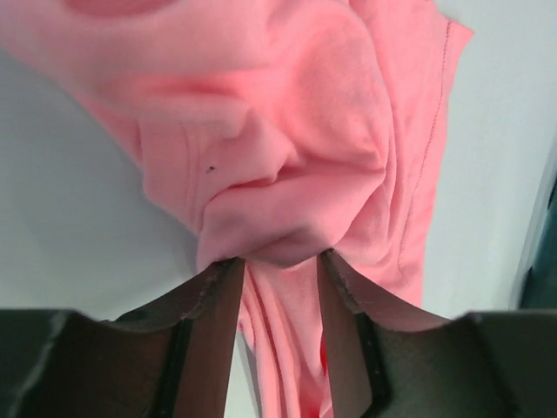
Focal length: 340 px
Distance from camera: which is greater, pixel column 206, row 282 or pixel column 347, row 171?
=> I think pixel column 347, row 171.
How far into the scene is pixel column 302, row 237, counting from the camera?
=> Depth: 0.138 m.
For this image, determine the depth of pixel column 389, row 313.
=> That's 0.075 m.
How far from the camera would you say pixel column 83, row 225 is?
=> The camera is 0.113 m from pixel column 83, row 225.
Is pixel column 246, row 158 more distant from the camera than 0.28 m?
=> no
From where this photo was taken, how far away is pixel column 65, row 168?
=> Looks like 0.105 m.
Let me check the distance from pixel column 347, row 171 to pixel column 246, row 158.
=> Looks like 0.053 m.
